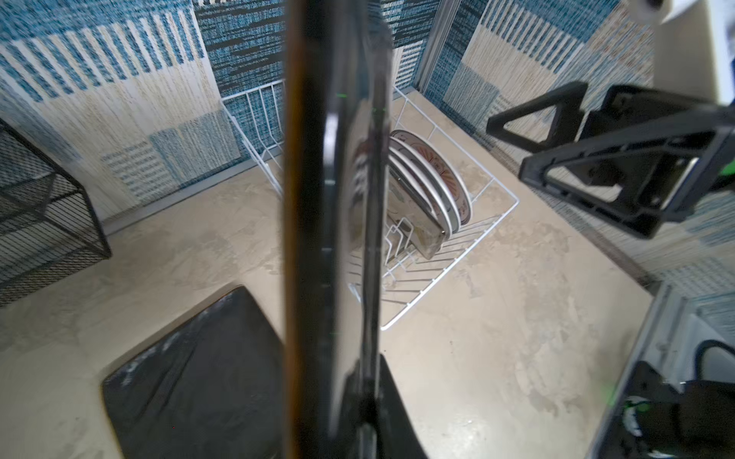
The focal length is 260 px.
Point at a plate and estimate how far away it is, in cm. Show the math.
Position in the image: (417, 142)
Edge pixels: (405, 130), (471, 213)
Size in the image = sqrt((471 - 405)**2 + (213 - 130)**2) = 106 px
True size ~ 15.3 cm
Distance from the camera = focal length * true size / size in the image = 260 * 15.3 / 106 = 37.5 cm
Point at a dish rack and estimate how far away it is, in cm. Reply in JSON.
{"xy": [412, 274], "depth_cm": 47.8}
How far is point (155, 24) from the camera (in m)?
0.323
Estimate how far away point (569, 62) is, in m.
0.518
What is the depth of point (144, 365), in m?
0.339
